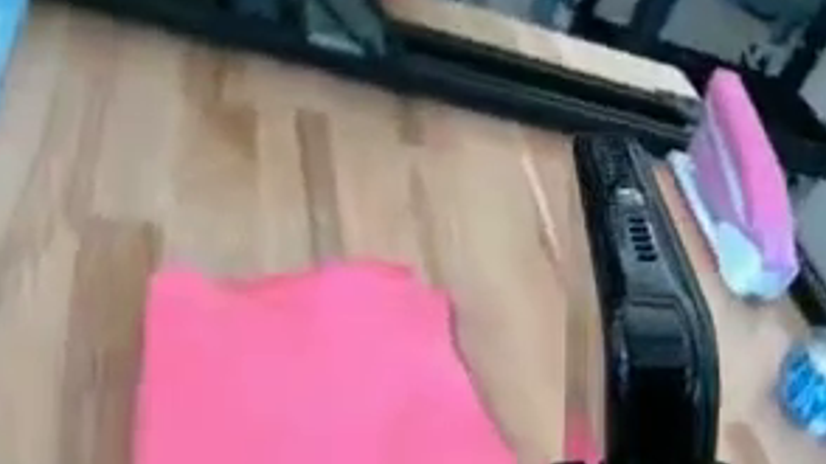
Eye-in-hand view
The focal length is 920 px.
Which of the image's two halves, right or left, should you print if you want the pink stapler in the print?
right
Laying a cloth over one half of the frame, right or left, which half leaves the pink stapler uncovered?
left
